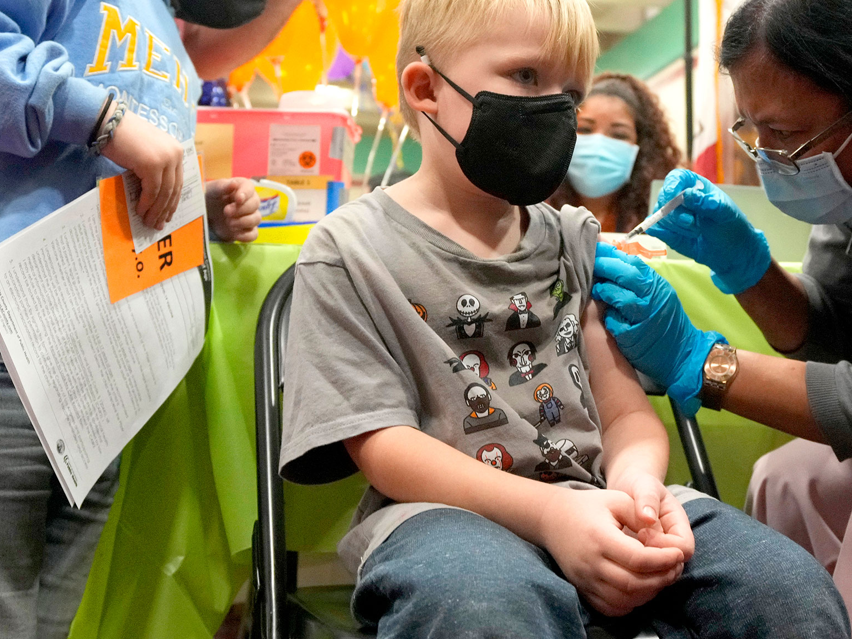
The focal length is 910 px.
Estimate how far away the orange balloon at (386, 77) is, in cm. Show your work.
Endpoints: (381, 53), (389, 109)
Actual span ≈ 17.8 cm
Apparent span = sqrt((389 - 381)^2 + (109 - 53)^2) = 57 px
Depth = focal length * actual span / apparent span = 910 * 17.8 / 57 = 284.2 cm
